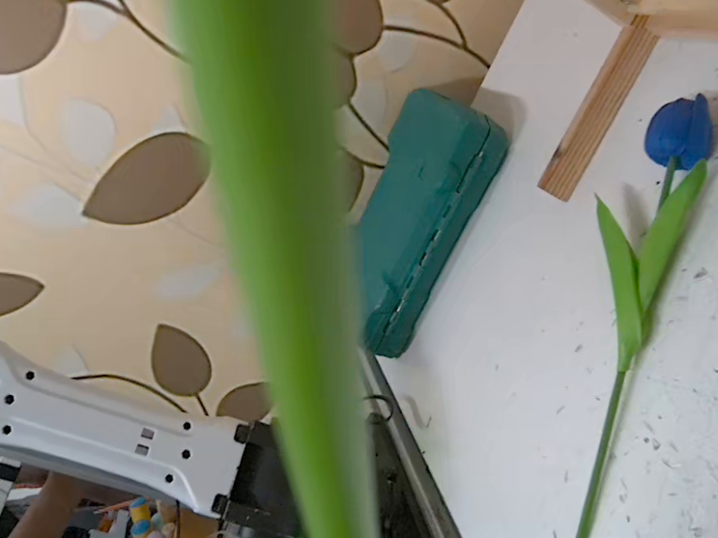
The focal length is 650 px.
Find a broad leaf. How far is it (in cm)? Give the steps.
Pixel: (621, 264)
Endpoints: (613, 215), (633, 360)
Apparent size = √((633 − 613)² + (360 − 215)²) = 146 px
Real size ≈ 8.5 cm
Depth = focal length × real size / apparent size = 650 × 8.5 / 146 = 37.8 cm
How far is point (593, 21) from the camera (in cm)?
55.0
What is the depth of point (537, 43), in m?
0.624
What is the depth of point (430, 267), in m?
0.626
